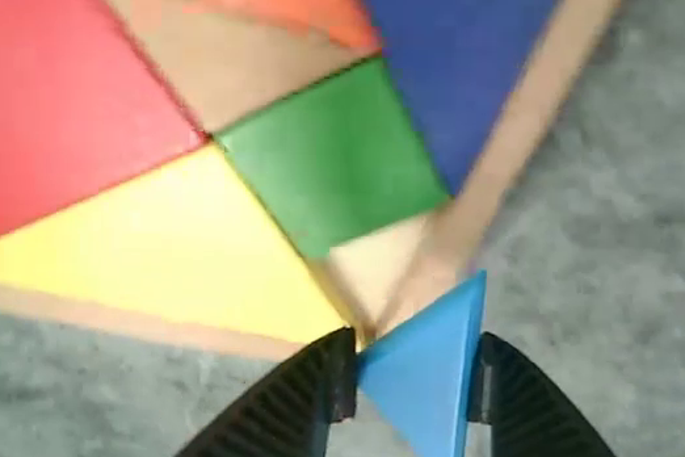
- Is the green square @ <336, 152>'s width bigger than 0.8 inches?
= yes
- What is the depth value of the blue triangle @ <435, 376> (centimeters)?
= 11.6
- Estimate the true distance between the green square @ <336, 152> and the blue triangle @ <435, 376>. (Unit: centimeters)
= 5.0
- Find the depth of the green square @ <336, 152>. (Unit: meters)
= 0.125
